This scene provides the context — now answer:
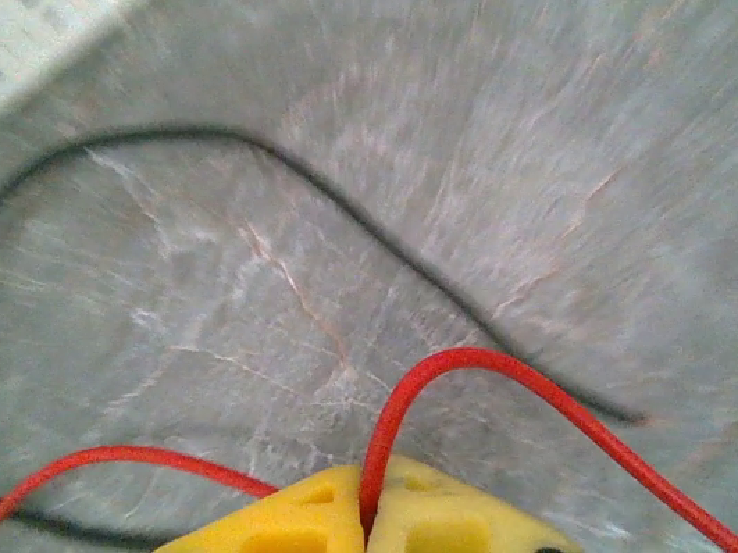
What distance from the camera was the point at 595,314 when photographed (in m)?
0.128

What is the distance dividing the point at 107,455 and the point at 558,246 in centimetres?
11.9

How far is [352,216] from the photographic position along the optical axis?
134 millimetres

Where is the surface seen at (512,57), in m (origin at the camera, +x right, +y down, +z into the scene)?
(0.036, -0.055, 0.137)

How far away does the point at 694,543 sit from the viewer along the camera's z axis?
12.0cm

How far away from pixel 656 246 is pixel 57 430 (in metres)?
0.151

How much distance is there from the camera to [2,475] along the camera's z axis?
0.132 meters

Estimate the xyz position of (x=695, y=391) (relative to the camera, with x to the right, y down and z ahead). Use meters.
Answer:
(0.075, 0.026, 0.124)

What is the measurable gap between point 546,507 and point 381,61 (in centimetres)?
11.4

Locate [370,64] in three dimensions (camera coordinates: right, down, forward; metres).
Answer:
(0.000, -0.053, 0.139)

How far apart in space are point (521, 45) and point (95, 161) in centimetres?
11.2

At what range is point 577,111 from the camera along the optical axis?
0.134 meters

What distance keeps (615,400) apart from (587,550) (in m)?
0.034

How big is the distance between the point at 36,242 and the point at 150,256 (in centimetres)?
3.1

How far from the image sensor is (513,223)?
0.431 feet

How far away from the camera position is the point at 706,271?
0.127 metres

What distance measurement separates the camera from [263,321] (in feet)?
0.434

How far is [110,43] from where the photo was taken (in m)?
0.144
